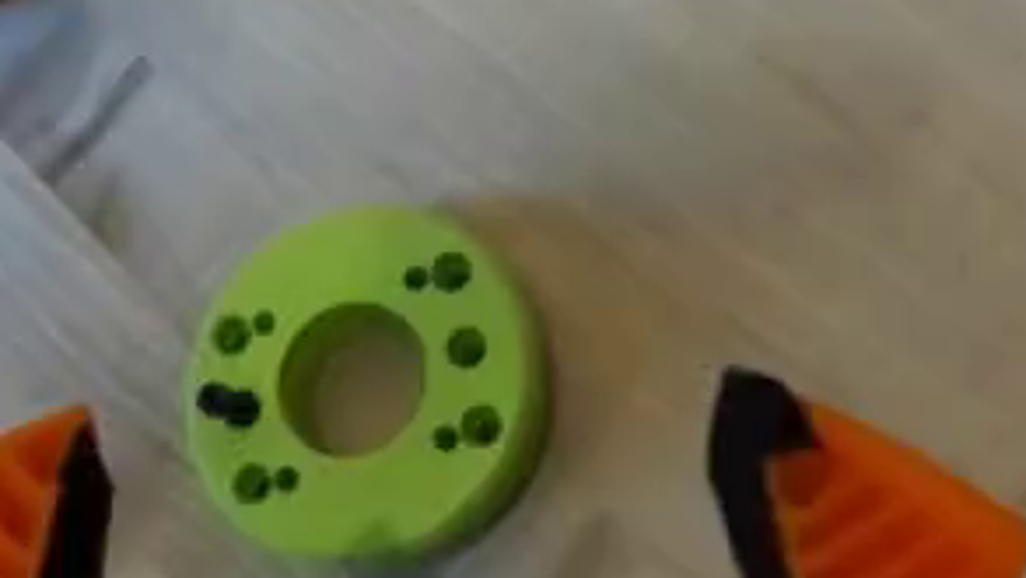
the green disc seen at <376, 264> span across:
9.1cm
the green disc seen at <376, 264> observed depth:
32.7cm
